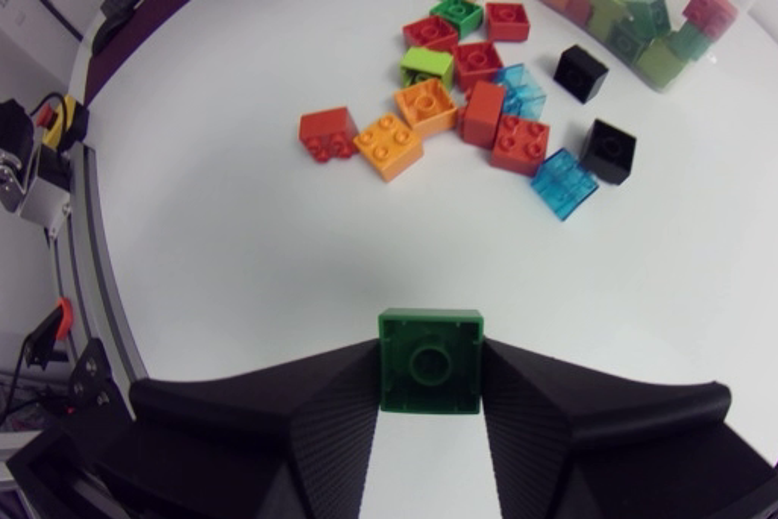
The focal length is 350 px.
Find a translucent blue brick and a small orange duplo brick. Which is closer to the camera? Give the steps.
Translucent blue brick: at (564, 184), depth: about 17.8 cm
Small orange duplo brick: at (390, 143), depth: about 20.1 cm
Compare the depths: 17.8 < 20.1
Closer to the camera: translucent blue brick
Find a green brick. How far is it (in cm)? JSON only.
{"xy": [429, 339], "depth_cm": 9.7}
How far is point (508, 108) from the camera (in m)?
0.202
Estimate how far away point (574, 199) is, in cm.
17.9
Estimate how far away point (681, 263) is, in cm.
19.3
